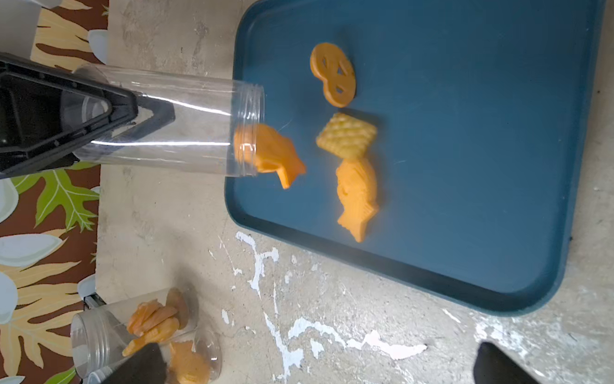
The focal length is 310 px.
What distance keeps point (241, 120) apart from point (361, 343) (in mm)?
193

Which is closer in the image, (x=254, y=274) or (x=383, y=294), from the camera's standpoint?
(x=383, y=294)

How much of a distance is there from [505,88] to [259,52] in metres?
0.241

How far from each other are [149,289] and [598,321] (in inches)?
21.60

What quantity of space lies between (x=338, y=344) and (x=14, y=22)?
324 mm

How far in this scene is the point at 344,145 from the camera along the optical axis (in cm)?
24.8

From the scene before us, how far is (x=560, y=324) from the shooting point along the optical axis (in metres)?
0.177

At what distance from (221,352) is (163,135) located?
28.9cm

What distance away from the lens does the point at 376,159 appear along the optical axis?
0.810 feet

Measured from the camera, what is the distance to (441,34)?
0.699ft

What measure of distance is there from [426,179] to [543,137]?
7.2cm

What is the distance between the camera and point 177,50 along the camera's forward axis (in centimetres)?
45.5

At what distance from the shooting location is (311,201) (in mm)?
291

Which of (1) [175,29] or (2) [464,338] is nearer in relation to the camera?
(2) [464,338]

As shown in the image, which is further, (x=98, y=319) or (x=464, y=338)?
(x=98, y=319)

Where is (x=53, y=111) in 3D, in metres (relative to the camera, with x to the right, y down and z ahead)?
(-0.158, -0.047, 0.200)

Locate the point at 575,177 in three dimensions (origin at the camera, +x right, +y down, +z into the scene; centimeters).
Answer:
(14.1, -0.7, 16.0)

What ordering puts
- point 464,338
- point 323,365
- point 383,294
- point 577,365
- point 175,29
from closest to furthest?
point 577,365 → point 464,338 → point 383,294 → point 323,365 → point 175,29

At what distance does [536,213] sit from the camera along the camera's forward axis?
7.06 inches

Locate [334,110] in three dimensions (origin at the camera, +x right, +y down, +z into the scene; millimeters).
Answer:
(25, -67, 272)

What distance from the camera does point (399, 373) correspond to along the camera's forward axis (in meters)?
0.243

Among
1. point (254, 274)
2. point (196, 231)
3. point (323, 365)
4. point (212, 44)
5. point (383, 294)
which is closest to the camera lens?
point (383, 294)

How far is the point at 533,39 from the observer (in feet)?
0.584
